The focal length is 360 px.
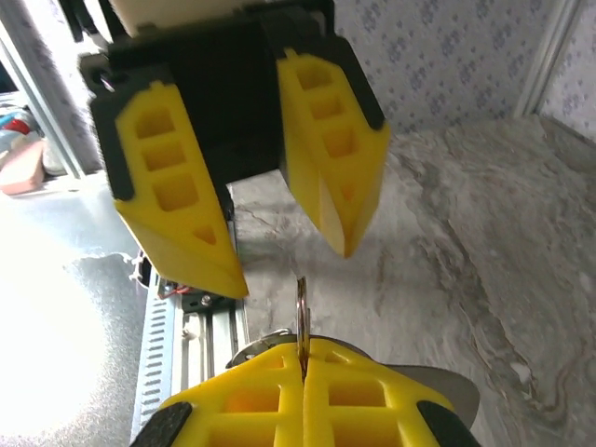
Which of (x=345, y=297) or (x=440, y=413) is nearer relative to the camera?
(x=440, y=413)

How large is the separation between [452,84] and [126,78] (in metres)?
0.829

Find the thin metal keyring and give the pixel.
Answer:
(301,307)

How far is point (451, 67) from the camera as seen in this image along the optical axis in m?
0.770

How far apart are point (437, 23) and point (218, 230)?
2.563 feet

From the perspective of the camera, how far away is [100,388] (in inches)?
16.17

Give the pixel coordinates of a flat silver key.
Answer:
(447, 389)

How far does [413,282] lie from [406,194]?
0.195 m

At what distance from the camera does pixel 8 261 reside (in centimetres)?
56.9

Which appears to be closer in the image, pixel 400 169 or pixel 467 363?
pixel 467 363

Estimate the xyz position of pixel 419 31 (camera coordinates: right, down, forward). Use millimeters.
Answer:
(235, -377, 706)

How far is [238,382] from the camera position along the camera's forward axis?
0.072 meters

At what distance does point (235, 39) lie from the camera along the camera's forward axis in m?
0.125

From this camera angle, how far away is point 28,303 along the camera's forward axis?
505mm

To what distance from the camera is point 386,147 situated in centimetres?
10.7

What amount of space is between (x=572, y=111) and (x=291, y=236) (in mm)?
686

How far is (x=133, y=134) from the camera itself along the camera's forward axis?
10.2 cm

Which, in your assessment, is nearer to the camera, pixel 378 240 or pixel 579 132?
pixel 378 240

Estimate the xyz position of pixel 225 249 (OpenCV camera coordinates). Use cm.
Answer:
(-1.9, 0.6, 9.3)
